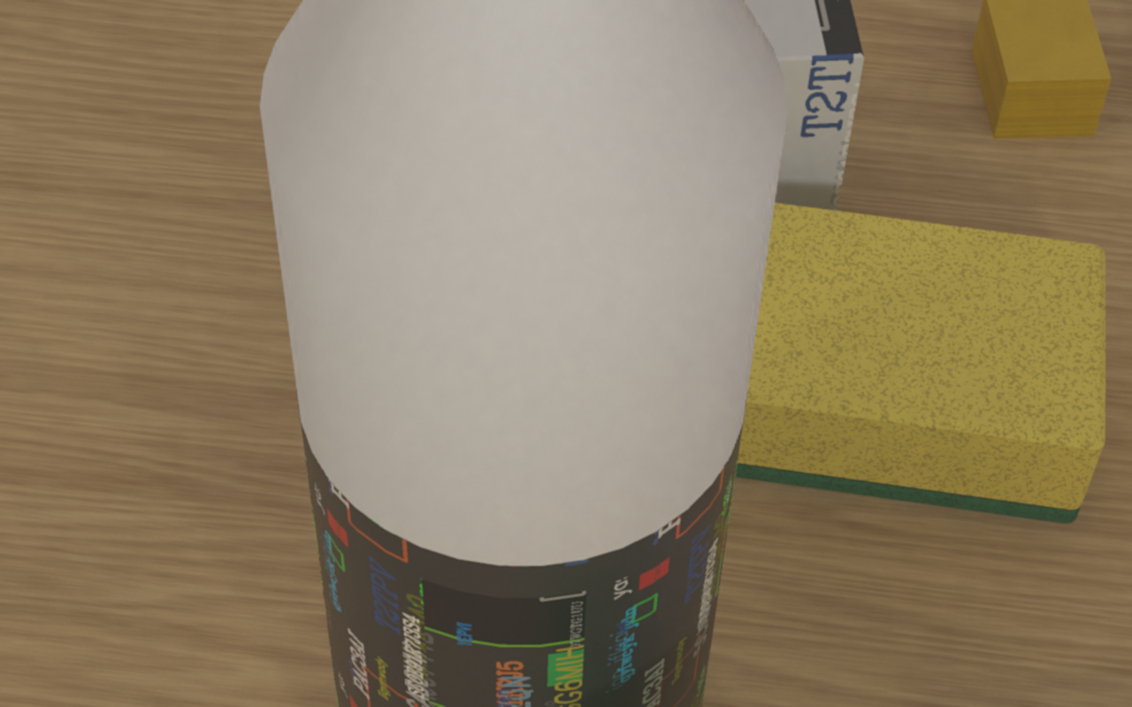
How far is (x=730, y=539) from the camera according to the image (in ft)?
1.897

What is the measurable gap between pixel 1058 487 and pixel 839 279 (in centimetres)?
8.2

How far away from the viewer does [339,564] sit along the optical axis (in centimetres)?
42.2

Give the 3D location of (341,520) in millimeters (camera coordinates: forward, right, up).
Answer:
(406, -43, -32)

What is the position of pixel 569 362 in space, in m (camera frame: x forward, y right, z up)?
(0.342, 0.001, -0.002)

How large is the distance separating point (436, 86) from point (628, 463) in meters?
0.085

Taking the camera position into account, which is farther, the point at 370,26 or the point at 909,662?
the point at 909,662

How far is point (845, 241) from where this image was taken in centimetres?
59.6

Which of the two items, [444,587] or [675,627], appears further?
[675,627]

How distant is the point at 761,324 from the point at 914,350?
0.042 m

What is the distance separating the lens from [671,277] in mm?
335

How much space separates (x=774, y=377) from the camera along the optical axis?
565 mm

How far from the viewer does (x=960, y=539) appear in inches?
22.82

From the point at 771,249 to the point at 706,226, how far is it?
0.858ft

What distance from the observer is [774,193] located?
0.356 m

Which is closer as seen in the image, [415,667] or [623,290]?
[623,290]

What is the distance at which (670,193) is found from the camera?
328 millimetres

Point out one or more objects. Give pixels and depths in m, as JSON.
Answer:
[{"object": "sponge", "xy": [928, 364], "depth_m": 0.569}]
